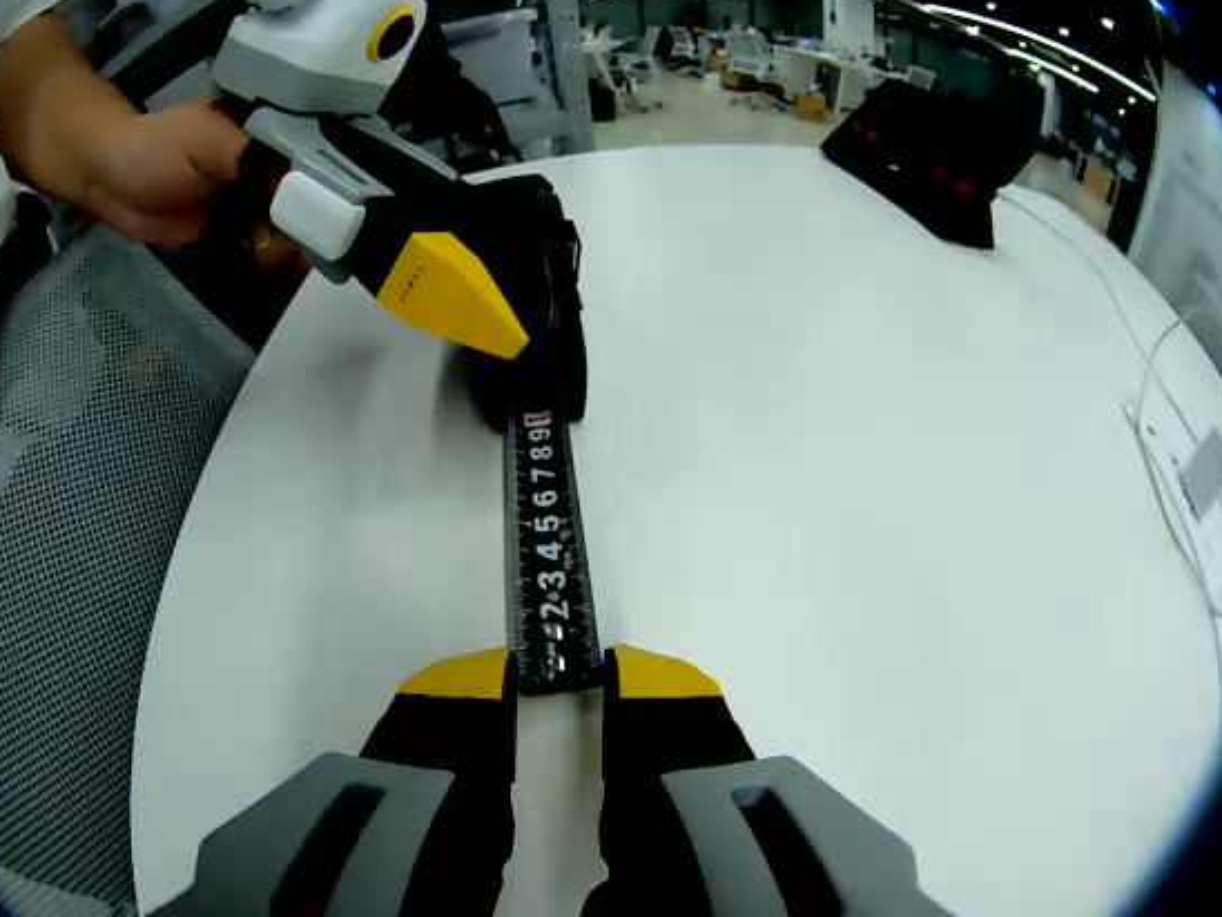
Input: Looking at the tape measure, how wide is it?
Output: 25 mm
